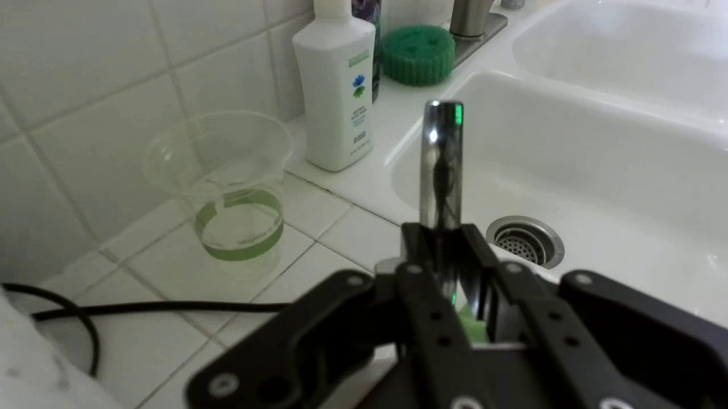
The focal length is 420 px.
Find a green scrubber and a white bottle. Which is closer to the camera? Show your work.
Green scrubber: at (418, 46), depth ≈ 56.0 cm
White bottle: at (334, 41), depth ≈ 34.4 cm
Comparison: 34.4 < 56.0
Answer: white bottle
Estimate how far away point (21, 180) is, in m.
0.284
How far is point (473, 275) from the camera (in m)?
0.149
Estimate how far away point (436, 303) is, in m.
0.103
